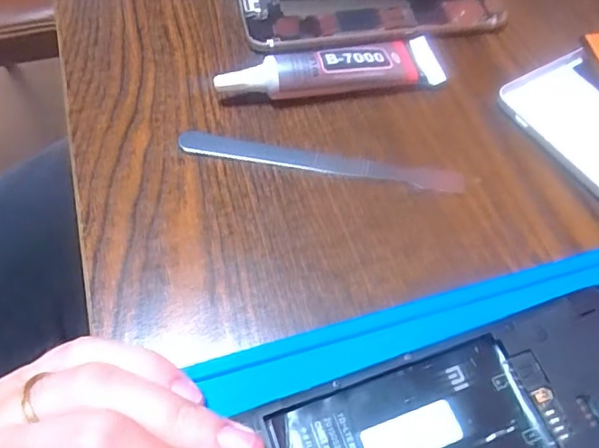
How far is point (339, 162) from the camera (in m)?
0.226
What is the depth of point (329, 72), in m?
0.235
